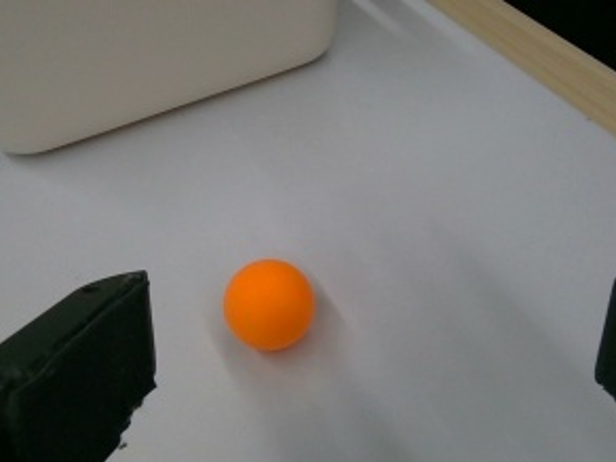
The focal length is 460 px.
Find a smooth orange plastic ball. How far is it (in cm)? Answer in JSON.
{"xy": [268, 296], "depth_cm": 18.7}
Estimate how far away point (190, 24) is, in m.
0.260
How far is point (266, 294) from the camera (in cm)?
18.7
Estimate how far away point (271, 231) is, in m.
0.251
